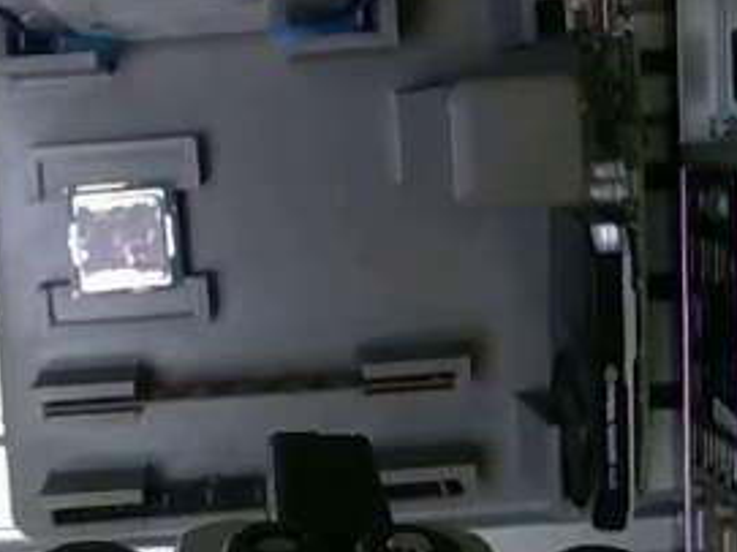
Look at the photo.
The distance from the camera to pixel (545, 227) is 377 mm.
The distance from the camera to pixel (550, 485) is 362 mm.
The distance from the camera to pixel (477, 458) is 385 mm.
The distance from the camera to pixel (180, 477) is 372 mm.
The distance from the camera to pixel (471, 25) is 365 mm.
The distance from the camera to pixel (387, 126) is 365 mm.
